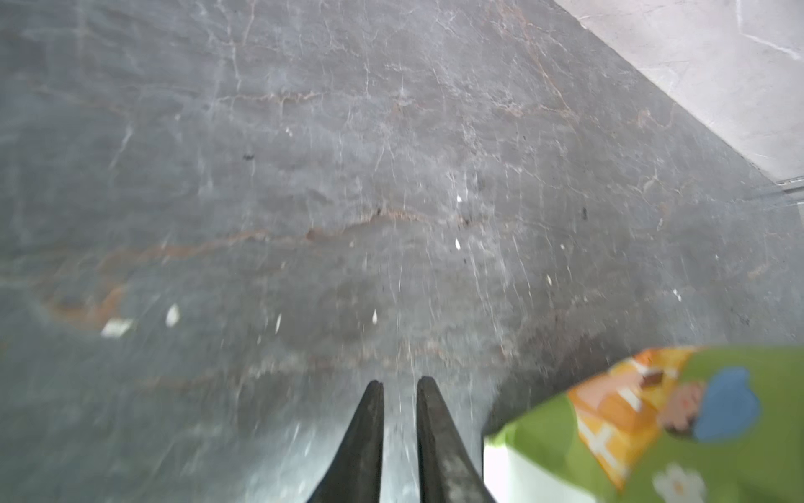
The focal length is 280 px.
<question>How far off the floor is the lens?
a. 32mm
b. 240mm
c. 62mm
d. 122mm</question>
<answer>d.</answer>
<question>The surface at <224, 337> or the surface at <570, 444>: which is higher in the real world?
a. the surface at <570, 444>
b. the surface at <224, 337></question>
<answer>a.</answer>
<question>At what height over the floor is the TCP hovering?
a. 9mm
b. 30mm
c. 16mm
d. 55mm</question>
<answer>b.</answer>
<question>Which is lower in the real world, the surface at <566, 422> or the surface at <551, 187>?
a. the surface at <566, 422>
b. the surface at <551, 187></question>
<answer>b.</answer>
